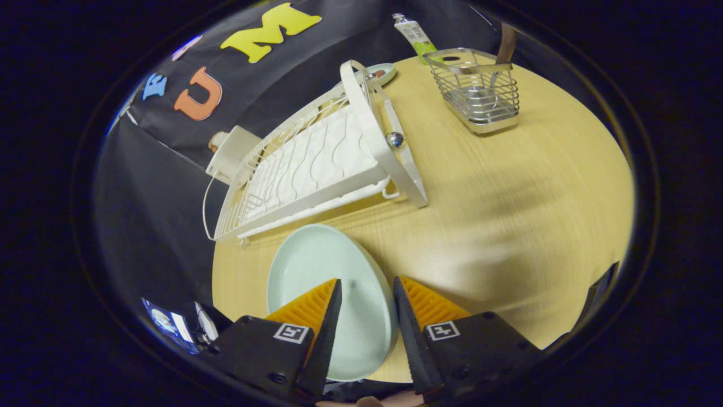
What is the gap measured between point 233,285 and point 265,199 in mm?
287

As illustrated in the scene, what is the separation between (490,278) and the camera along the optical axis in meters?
0.110

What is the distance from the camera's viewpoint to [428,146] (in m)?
0.196

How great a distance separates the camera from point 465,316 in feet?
0.239

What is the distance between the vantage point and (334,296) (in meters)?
0.115

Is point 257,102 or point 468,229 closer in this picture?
point 468,229

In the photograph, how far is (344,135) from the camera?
0.920ft

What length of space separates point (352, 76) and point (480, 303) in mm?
230

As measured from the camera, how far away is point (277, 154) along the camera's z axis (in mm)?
411

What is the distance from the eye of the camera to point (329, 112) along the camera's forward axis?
397 millimetres

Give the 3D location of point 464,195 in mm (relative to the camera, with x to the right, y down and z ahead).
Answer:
(91, -13, 152)

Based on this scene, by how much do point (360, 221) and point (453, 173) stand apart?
4.61 inches

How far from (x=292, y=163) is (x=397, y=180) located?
0.291 meters

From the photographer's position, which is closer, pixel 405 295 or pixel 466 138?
pixel 405 295

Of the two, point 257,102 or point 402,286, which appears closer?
point 402,286

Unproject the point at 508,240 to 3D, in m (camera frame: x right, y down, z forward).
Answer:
(0.117, 0.031, 0.115)

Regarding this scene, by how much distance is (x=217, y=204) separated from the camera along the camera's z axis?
2.659 feet

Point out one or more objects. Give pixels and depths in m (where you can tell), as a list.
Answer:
- pale green plate (322,265): 0.186 m
- white box (231,149): 0.444 m
- small dish (383,72)
- spoon (505,45)
- wooden table (508,197): 0.127 m
- white dish rack (316,164): 0.286 m
